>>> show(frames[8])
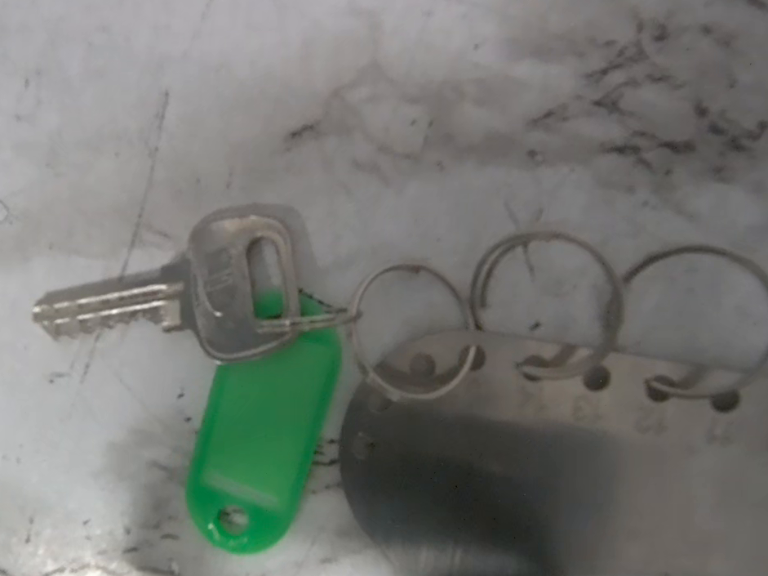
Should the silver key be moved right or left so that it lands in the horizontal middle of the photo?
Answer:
right
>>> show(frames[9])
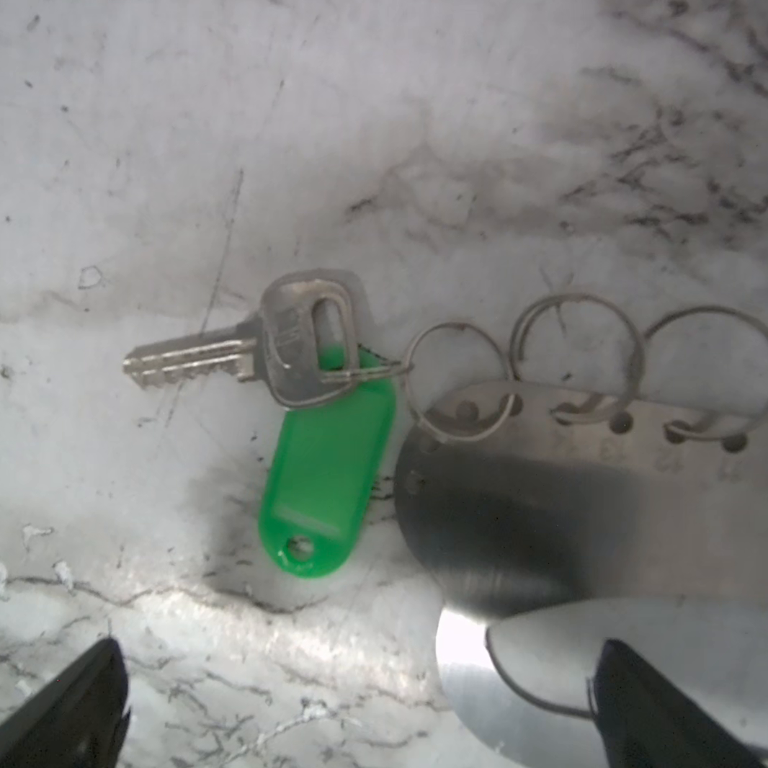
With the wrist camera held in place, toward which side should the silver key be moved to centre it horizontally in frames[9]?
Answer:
right
